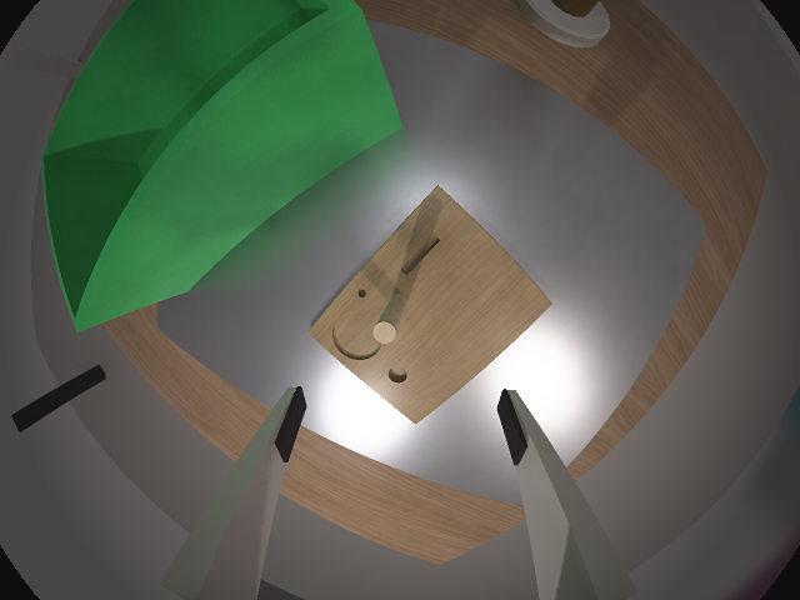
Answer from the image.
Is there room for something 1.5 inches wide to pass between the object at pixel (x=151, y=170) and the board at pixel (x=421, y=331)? Yep.
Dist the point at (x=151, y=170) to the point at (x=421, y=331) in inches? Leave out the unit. 8.3
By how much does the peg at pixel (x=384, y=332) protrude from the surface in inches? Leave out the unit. 2.7
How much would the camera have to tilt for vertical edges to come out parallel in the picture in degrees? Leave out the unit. 75
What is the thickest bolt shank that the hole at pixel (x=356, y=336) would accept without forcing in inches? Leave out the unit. 1.7
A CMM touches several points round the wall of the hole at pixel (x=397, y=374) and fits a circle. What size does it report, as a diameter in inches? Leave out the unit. 0.6
